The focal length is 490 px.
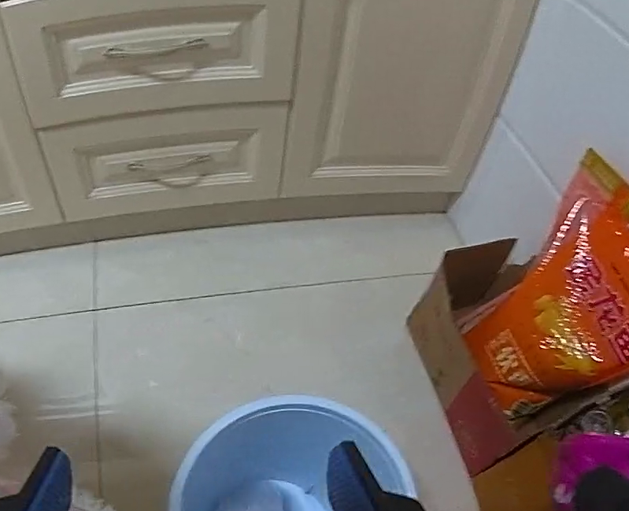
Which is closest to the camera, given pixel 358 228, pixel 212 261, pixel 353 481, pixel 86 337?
pixel 353 481

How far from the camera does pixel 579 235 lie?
2.074 feet

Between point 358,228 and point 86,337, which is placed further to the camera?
point 358,228

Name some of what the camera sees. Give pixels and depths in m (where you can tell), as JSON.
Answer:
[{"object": "cardboard box", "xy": [475, 372], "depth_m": 0.647}, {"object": "orange bag", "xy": [578, 316], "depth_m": 0.620}, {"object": "purple bag", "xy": [586, 462]}]

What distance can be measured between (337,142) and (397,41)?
22.0cm

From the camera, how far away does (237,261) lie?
0.917 m

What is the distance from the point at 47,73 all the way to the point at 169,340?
18.93 inches

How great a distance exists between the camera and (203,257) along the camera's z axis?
0.909 metres

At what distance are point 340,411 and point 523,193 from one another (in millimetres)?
586

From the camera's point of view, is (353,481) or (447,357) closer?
(353,481)

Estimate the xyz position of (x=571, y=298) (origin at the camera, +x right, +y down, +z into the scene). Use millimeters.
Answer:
(376, 46, 628)

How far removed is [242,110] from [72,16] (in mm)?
304

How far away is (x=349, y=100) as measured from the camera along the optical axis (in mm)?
788

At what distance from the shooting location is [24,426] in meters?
0.635

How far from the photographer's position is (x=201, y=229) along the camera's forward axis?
37.45 inches

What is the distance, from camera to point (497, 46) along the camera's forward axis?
757 mm

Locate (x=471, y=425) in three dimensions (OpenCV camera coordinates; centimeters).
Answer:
(25.5, 24.9, 69.5)

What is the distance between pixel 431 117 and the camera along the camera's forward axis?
2.819 feet
